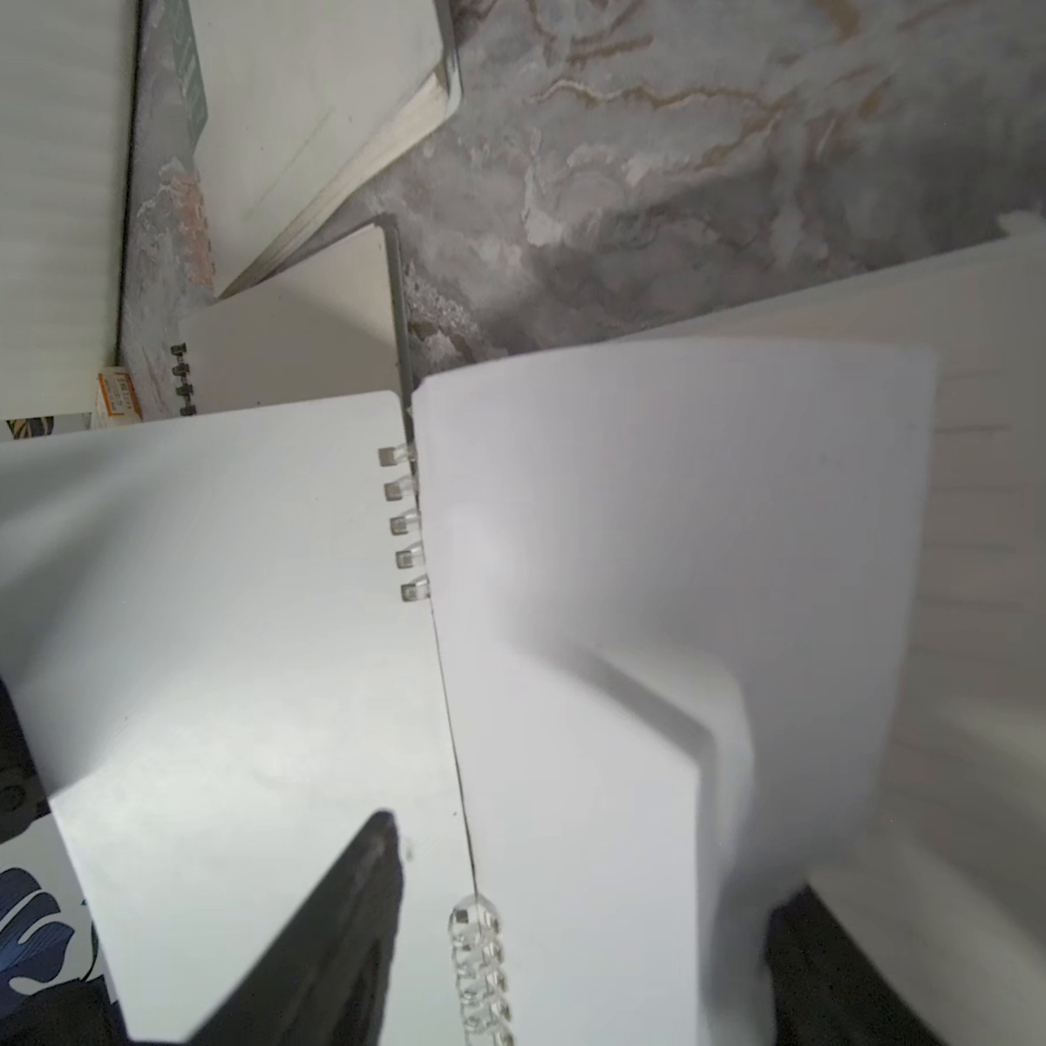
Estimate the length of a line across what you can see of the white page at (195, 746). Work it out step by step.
Actual span: about 12.7 cm
Opposite edges: (39, 770), (443, 709)
Span in pixels = sqrt((443 - 39)^2 + (770 - 709)^2) = 409 px
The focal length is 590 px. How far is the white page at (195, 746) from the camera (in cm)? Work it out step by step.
Depth = focal length * actual span / span in pixels = 590 * 12.7 / 409 = 18.3 cm
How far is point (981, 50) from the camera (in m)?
0.080
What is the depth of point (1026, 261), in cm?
8.0
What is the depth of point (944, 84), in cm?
8.3
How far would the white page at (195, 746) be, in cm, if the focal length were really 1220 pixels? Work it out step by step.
Depth = focal length * actual span / span in pixels = 1220 * 12.7 / 409 = 37.9 cm
